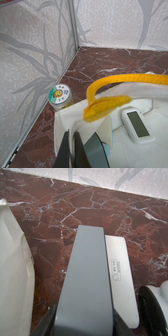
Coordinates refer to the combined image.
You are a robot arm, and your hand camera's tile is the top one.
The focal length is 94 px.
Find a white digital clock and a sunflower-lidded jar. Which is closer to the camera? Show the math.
White digital clock: at (137, 126), depth ~ 26.5 cm
Sunflower-lidded jar: at (59, 94), depth ~ 31.7 cm
Depths: 26.5 < 31.7
Closer: white digital clock
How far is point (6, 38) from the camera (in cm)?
28.5
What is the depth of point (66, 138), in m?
0.082
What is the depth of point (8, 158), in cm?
34.0
